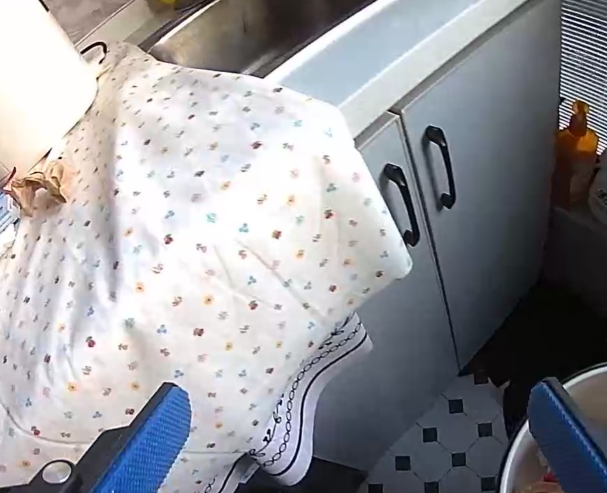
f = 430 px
The distance of the surface at (x=320, y=239) from the surface at (x=145, y=13) is about 609 millimeters.
The distance of the surface at (x=209, y=471) from the surface at (x=30, y=454) is about 175 millimeters.
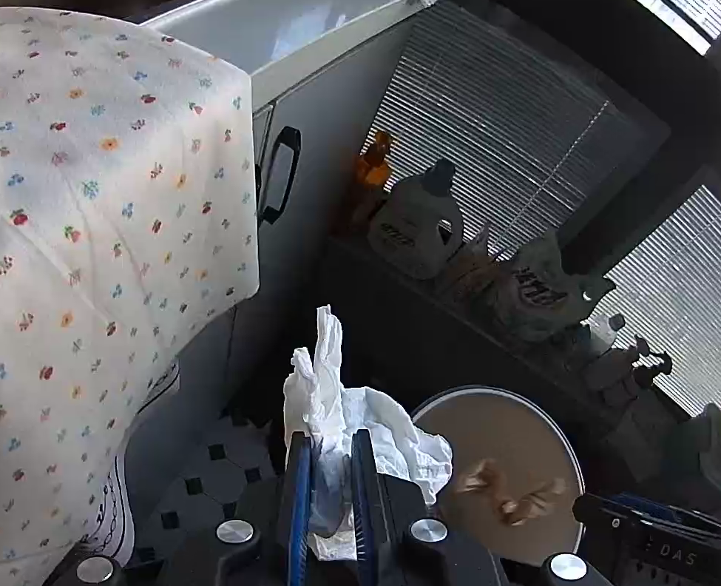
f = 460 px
The distance of the surface at (x=140, y=580) from the surface at (x=414, y=94) is about 819 millimeters.
The distance of the surface at (x=389, y=542) from the surface at (x=177, y=69) is about 235 millimeters.
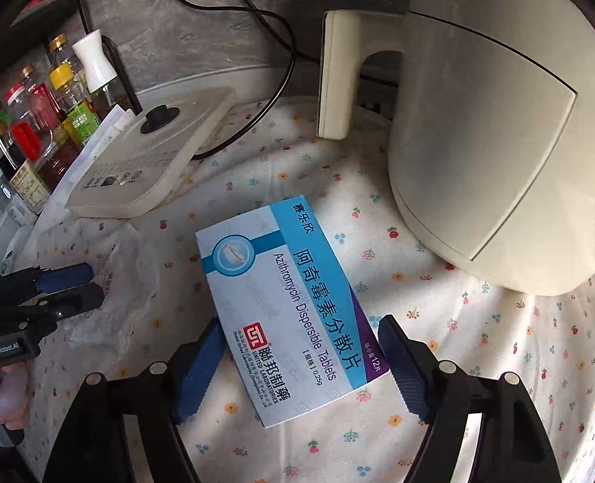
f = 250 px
The distance of the surface at (x=325, y=253) from the surface at (x=207, y=256) is about 58 millimeters.
The distance of the surface at (x=300, y=102) from the surface at (x=380, y=197) is about 152 millimeters.
